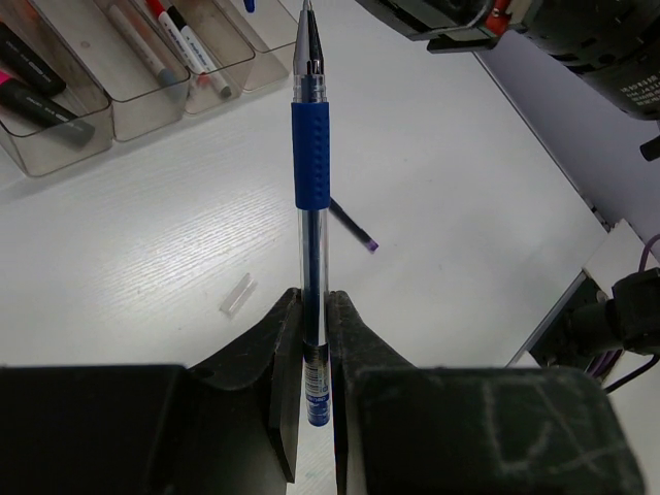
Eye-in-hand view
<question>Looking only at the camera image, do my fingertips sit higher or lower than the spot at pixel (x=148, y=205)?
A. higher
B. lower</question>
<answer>B.</answer>
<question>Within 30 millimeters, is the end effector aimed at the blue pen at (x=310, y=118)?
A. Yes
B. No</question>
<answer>B.</answer>
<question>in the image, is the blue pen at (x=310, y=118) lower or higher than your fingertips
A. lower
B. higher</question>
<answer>B.</answer>
